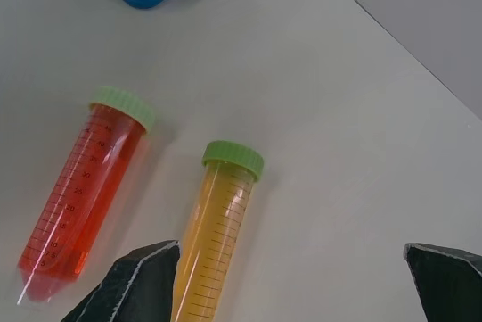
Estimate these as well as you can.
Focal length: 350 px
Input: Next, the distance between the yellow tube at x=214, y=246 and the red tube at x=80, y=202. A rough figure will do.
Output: approx 72 mm
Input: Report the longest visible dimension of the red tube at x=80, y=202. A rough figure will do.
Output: Around 117 mm long.
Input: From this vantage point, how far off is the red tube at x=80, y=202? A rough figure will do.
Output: Roughly 178 mm.
